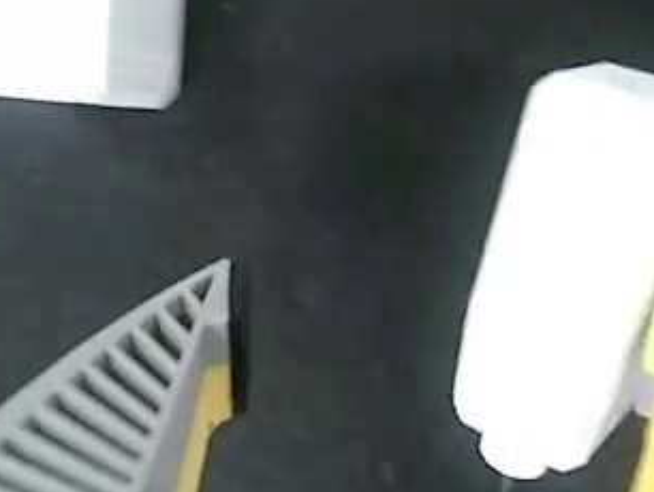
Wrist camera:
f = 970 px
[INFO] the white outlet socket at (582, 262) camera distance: 13.0 centimetres
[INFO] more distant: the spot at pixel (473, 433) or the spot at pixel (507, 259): The spot at pixel (473, 433)
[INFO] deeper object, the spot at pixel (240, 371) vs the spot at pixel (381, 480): The spot at pixel (381, 480)
